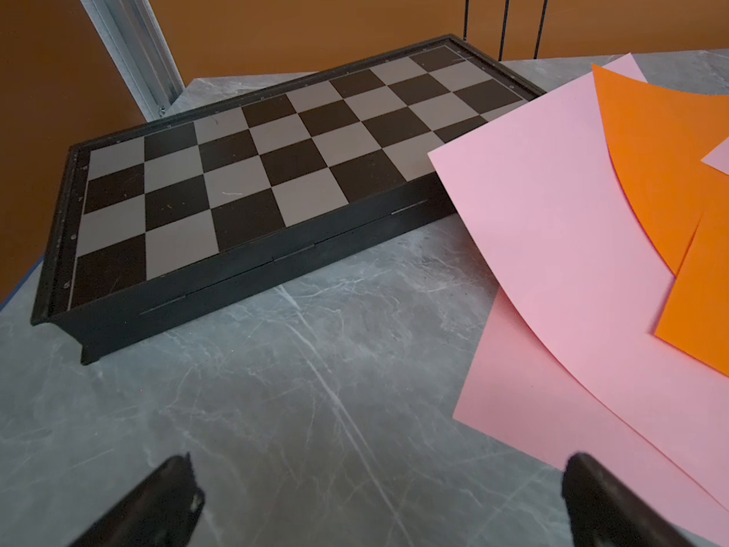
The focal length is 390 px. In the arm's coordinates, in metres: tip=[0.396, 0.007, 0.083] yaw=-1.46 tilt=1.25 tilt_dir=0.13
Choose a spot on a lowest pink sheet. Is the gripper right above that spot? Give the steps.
Lowest pink sheet: at (547, 395)
Spot straight below the gripper: (396, 538)
Gap right in the image ≈ 0.069 m
Gap up in the image ≈ 0.048 m
Image right, in the arm's axes = (cos(yaw), sin(yaw)) = (cos(-1.46), sin(-1.46)) = (0.111, -0.994)
Image up, in the arm's axes = (-sin(yaw), cos(yaw)) = (0.994, 0.111)
Move = gap right × image right + gap up × image up = 0.069 × (0.111, -0.994) + 0.048 × (0.994, 0.111) = (0.055, -0.063) m
Target = tip + move = (0.396, 0.007) + (0.055, -0.063) = (0.451, -0.056) m
Length of the move = √(0.055² + (-0.063)²) = 0.084 m
Lined up (within 0.02 m)? 0.084 ≥ 0.02, so no
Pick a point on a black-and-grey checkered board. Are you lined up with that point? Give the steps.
Black-and-grey checkered board: at (271, 174)
Spot straight below the gripper: (396, 538)
Gap right in the image ≈ -0.067 m
Gap up in the image ≈ 0.164 m
Image right, in the arm's axes = (cos(yaw), sin(yaw)) = (cos(-1.46), sin(-1.46)) = (0.111, -0.994)
Image up, in the arm's axes = (-sin(yaw), cos(yaw)) = (0.994, 0.111)
Move = gap right × image right + gap up × image up = -0.067 × (0.111, -0.994) + 0.164 × (0.994, 0.111) = (0.156, 0.085) m
Target = tip + move = (0.396, 0.007) + (0.156, 0.085) = (0.552, 0.092) m
Length of the move = √(0.156² + 0.085²) = 0.178 m
Lined up (within 0.02 m)? 0.178 ≥ 0.02, so no
